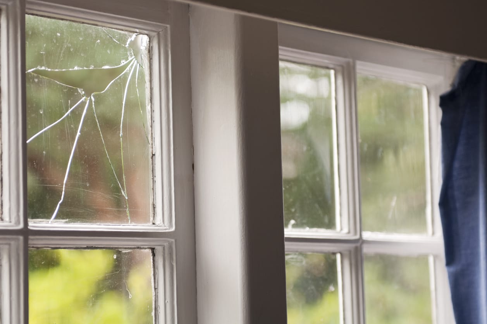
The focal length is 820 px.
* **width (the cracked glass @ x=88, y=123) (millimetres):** 179
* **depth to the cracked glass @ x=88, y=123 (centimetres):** 118.7
